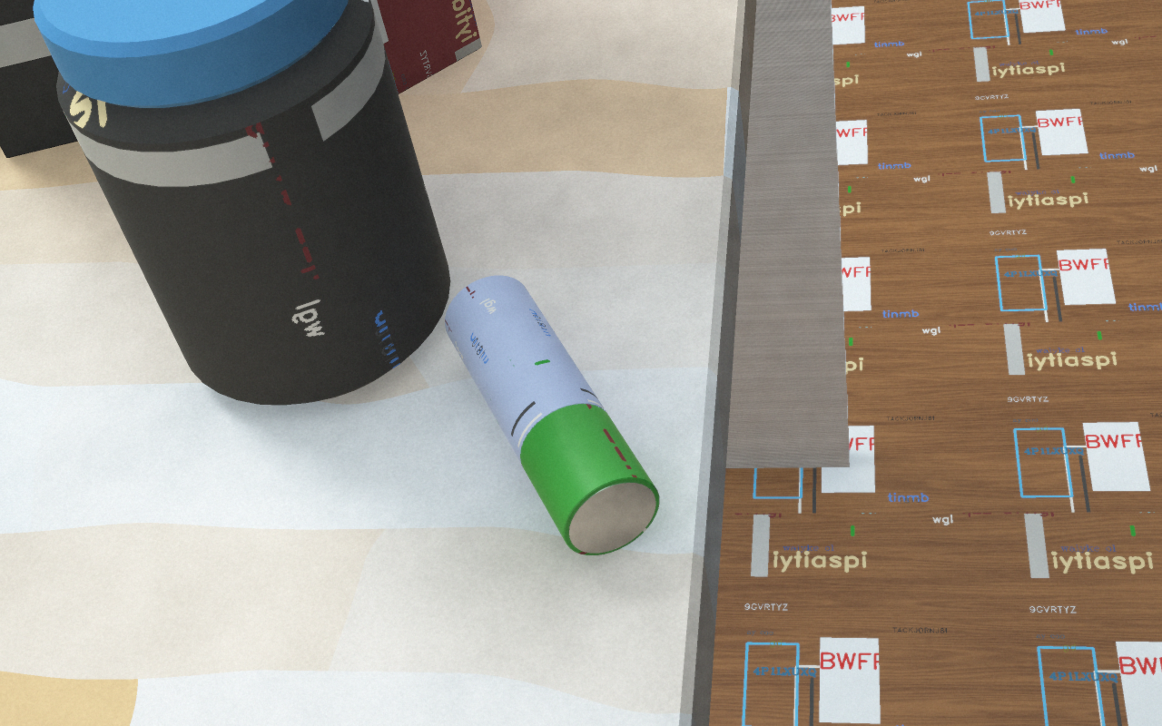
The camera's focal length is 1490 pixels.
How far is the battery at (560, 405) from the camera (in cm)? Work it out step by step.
Real size ≈ 2.0 cm
Edge pixels: (508, 440), (589, 387)
Size in pixels = √((589 − 508)² + (440 − 387)²) = 97 px
Depth = focal length × real size ÷ size in pixels = 1490 × 2.0 ÷ 97 = 30.7 cm
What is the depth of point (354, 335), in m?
0.329
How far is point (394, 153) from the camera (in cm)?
31.9
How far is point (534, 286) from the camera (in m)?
0.363
